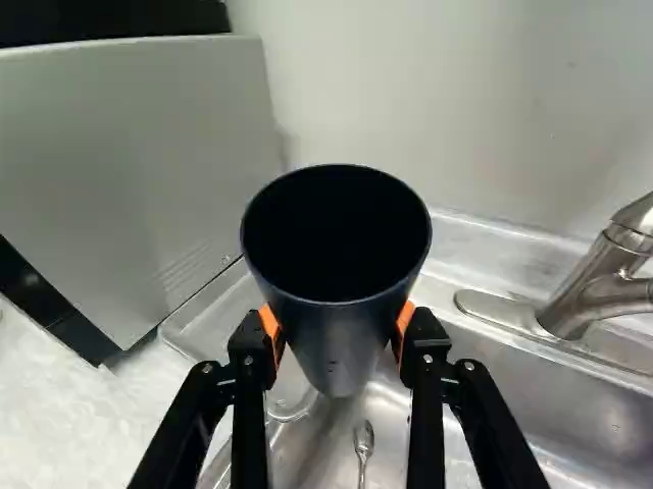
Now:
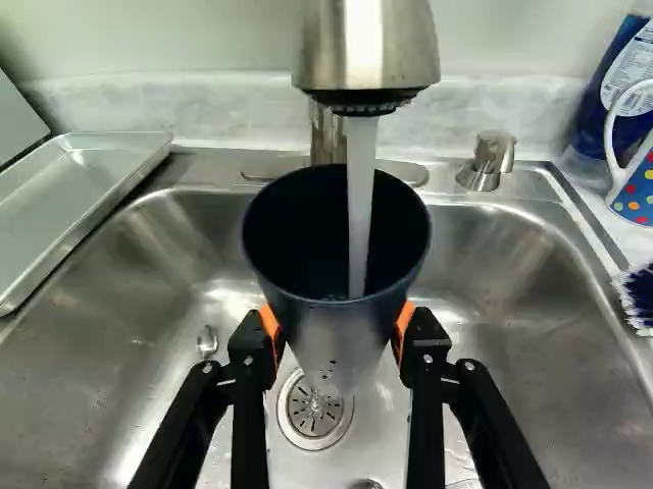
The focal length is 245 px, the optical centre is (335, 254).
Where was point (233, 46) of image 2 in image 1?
[477, 199]
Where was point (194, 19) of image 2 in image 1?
[454, 176]
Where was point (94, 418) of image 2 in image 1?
out of view
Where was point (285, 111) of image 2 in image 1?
[503, 255]
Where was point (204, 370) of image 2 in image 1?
on the gripper
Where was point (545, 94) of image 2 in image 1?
out of view
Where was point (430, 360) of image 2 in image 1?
on the gripper
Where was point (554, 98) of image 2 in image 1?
out of view
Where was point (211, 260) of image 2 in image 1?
[385, 358]
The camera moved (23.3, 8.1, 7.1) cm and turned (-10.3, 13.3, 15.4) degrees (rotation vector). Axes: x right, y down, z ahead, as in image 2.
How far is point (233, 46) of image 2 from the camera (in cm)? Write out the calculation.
Match in image 1: (477, 199)
Lens distortion: small
With the camera's turn undone = (477, 199) rotated by (10.3, -13.3, -15.4) degrees = (392, 130)
Parallax in x = 392 - 233 = 159 px
Pixels from centre = 392 - 335 = 57 px
Depth = (focal length * move right - pixels from centre * move ahead) / parallax = (245 * 23.3 - 57 * 7.1) / 159 = (5708.5 - 404.7) / 159 = 5303.8 / 159 = 33.4 cm
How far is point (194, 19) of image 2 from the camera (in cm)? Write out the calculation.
Match in image 1: (454, 176)
Lens distortion: too large to triangulate
Estimated depth ≈ 30.8 cm
